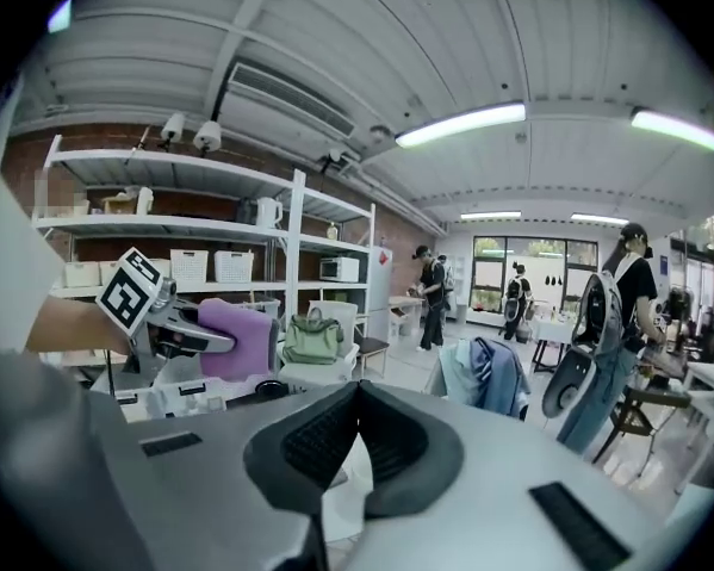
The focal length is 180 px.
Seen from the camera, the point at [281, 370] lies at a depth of 1.18m.
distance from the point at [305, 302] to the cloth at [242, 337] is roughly 1.99m
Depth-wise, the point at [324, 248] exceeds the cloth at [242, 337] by 1.84m.
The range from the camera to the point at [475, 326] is 4.17m.
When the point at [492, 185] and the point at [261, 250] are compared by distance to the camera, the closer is the point at [261, 250].
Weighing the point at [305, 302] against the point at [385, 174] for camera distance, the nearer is the point at [305, 302].
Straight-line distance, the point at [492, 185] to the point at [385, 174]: 1.91m.
